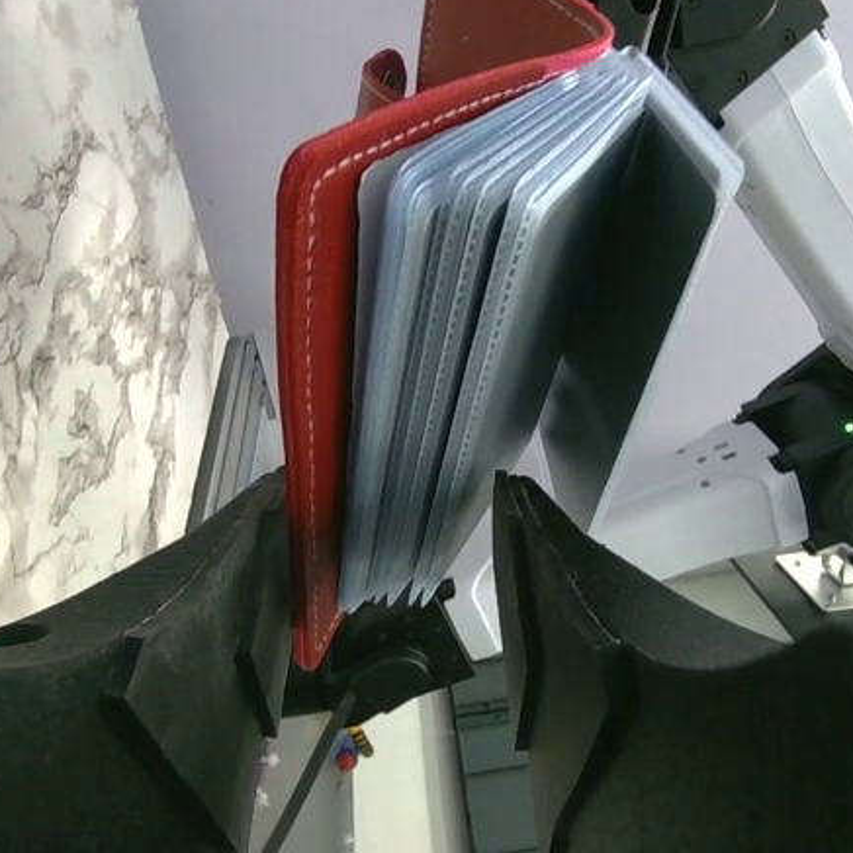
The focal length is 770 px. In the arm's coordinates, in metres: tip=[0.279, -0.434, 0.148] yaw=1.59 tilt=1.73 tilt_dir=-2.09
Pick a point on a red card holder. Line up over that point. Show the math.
Red card holder: pixel (505, 30)
Going straight down, the gripper lands at: (396, 490)
Gap right in the image ~ -0.093 m, ignoring height (the point only appears right of the landing spot because of the viewpoint)
Gap up in the image ~ 0.000 m
Image right, in the arm's axes = (cos(yaw), sin(yaw)) = (cos(1.59), sin(1.59)) = (-0.019, 1.000)
Image up, in the arm's axes = (-sin(yaw), cos(yaw)) = (-1.000, -0.019)
Move = gap right * image right + gap up * image up = -0.093 * (-0.019, 1.000) + 0.000 * (-1.000, -0.019) = (0.002, -0.093) m
New position = tip + move = (0.279, -0.434) + (0.002, -0.093) = (0.281, -0.527) m
Distance to move = sqrt(0.002**2 + (-0.093)**2) = 0.093 m
Lined up to begin with (within 0.02 m)? 0.093 >= 0.02, so no
